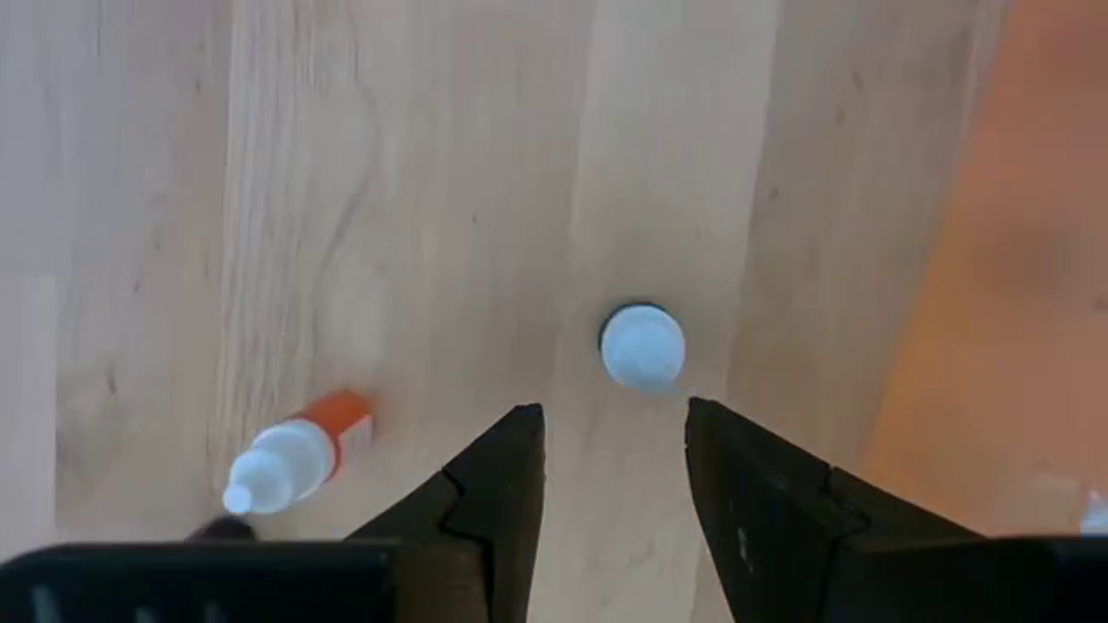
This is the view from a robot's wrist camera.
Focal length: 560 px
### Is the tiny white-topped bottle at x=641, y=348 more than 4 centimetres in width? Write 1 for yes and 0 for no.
0

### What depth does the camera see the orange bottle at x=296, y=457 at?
approximately 11.9 centimetres

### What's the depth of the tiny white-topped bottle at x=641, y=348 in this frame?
approximately 12.9 centimetres

